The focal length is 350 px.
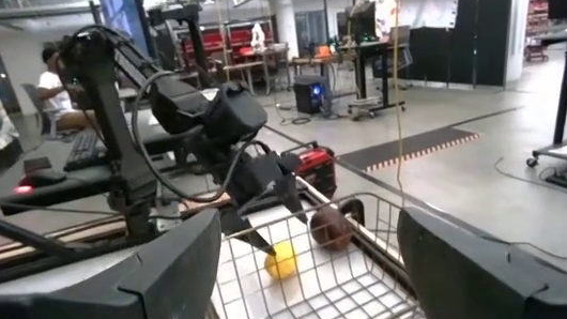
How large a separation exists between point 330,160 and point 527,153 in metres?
2.164

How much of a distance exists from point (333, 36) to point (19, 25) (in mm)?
4823

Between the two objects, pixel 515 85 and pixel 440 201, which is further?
pixel 515 85

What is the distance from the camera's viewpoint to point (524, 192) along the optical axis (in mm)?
2876

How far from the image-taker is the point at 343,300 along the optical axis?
0.513 m

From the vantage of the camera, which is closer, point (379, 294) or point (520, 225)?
point (379, 294)

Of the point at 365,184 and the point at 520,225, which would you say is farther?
the point at 365,184

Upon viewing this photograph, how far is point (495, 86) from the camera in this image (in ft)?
19.283

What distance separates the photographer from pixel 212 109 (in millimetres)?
496

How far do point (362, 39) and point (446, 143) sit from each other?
2.373 m

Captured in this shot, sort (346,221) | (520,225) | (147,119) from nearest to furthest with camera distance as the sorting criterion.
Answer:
1. (346,221)
2. (147,119)
3. (520,225)

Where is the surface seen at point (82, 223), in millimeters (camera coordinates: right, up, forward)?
(-514, -163, 867)

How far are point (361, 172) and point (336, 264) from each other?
3.064 m

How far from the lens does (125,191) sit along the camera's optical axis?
668mm

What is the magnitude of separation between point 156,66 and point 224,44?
18.604 ft

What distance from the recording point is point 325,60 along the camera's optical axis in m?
5.774

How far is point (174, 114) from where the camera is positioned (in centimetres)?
51.1

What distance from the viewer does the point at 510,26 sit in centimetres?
553.3

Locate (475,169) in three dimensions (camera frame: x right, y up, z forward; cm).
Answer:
(187.9, -10.0, 340.0)

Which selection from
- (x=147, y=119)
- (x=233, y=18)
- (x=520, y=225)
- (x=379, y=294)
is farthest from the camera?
(x=233, y=18)

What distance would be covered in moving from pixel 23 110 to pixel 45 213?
5.246 meters

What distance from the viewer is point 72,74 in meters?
0.596

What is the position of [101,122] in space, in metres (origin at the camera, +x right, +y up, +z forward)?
(-0.335, 0.068, 0.626)
